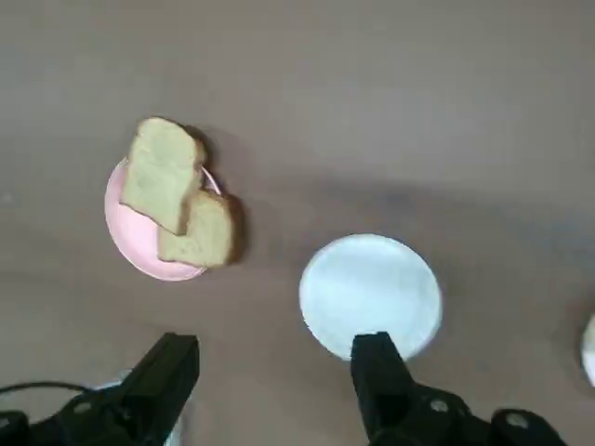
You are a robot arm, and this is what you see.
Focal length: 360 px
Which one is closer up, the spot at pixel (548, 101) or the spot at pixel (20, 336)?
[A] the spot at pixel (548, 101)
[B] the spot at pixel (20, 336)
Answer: [A]
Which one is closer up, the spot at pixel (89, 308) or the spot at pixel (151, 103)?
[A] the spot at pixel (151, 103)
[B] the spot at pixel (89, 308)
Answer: [A]
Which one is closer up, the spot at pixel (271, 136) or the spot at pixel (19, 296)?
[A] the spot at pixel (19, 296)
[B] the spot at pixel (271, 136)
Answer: [B]
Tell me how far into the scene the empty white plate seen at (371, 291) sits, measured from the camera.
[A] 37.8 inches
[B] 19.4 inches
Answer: [B]
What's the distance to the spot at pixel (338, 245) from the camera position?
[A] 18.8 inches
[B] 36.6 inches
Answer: [A]
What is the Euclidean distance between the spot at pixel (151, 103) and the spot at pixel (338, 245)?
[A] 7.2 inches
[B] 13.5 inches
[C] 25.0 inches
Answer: [B]
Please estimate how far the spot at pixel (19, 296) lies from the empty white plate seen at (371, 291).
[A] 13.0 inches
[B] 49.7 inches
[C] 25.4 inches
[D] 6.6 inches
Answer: [C]
